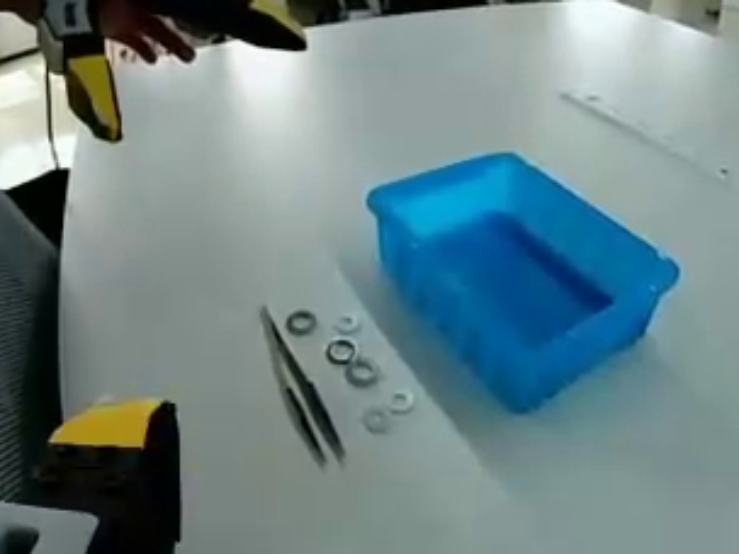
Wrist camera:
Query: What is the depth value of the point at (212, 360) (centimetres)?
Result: ~29.7 centimetres
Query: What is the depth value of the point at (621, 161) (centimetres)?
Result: ~44.4 centimetres
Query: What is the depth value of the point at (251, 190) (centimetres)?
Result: ~43.2 centimetres
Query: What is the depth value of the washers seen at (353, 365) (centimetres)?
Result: ~29.1 centimetres
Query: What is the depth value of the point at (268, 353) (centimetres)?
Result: ~30.0 centimetres
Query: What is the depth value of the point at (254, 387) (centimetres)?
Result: ~28.1 centimetres
